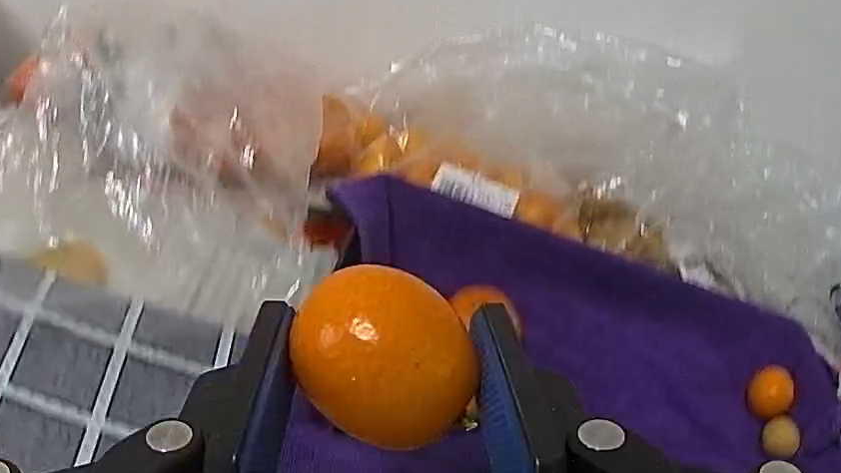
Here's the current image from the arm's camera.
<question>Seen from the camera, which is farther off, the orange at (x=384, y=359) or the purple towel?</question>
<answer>purple towel</answer>
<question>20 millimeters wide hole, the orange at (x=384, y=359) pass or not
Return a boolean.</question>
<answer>false</answer>
